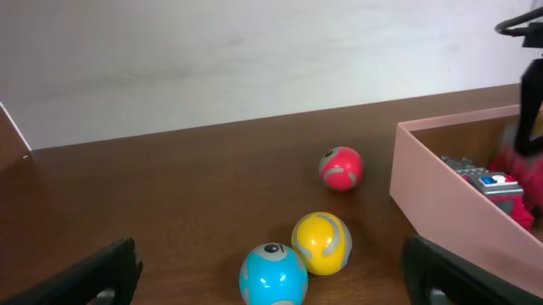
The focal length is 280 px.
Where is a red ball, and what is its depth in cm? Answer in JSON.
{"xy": [340, 166], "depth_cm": 34.9}
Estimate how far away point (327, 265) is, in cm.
24.9
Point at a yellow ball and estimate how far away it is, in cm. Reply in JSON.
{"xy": [321, 234], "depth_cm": 25.0}
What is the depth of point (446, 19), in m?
0.54
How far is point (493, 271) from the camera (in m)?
0.20
